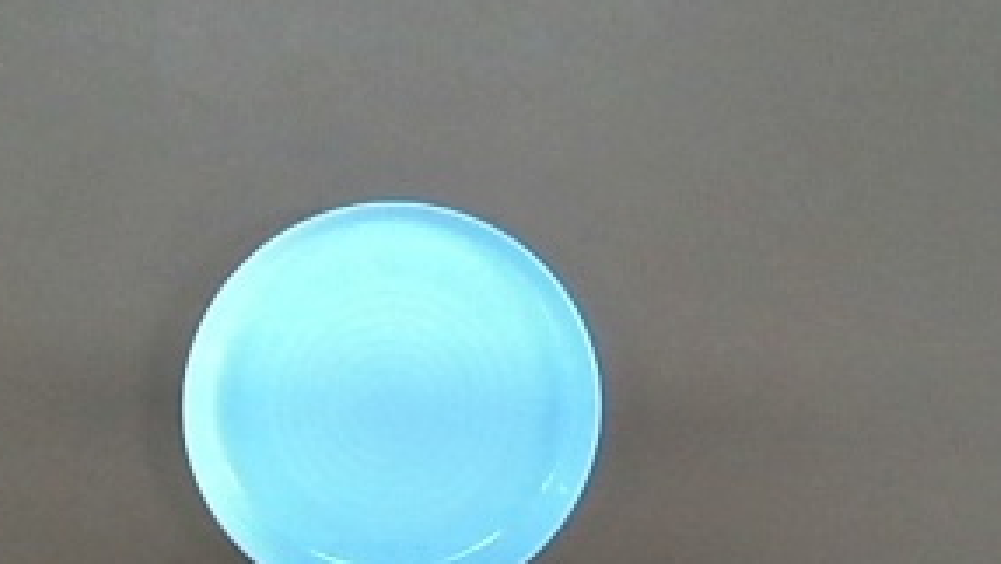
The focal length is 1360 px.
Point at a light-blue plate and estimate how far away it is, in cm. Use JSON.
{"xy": [390, 376], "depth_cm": 61.2}
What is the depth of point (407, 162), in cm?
59.4
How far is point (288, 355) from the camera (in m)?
0.609
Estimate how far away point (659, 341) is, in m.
0.611
